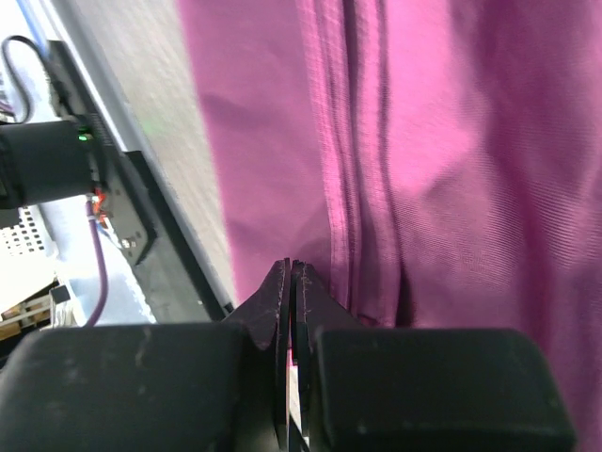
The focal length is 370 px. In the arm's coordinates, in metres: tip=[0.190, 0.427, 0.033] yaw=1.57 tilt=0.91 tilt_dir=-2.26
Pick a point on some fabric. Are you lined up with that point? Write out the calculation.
Fabric: at (406, 145)
Where the gripper would land if lowered vertically: (303, 266)
Offset right in the image ≈ 0.039 m
Offset up in the image ≈ 0.053 m
Image right, in the arm's axes = (cos(yaw), sin(yaw)) = (cos(1.57), sin(1.57)) = (0.001, 1.000)
Image up, in the arm's axes = (-sin(yaw), cos(yaw)) = (-1.000, 0.001)
Move = offset right × image right + offset up × image up = 0.039 × (0.001, 1.000) + 0.053 × (-1.000, 0.001) = (-0.053, 0.039) m
New position = tip + move = (0.190, 0.427) + (-0.053, 0.039) = (0.137, 0.466) m
Distance to move = √((-0.053)² + 0.039²) = 0.066 m
Lined up (within 0.02 m)? 0.066 ≥ 0.02, so no
